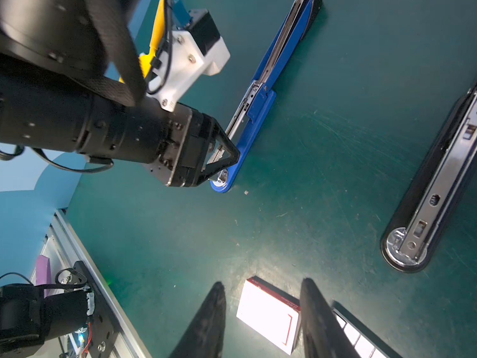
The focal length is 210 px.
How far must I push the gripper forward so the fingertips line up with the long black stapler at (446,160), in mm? 89 mm.
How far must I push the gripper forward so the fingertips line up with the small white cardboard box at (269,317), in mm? 73 mm.
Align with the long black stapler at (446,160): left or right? Right.
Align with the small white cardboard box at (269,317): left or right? Right.
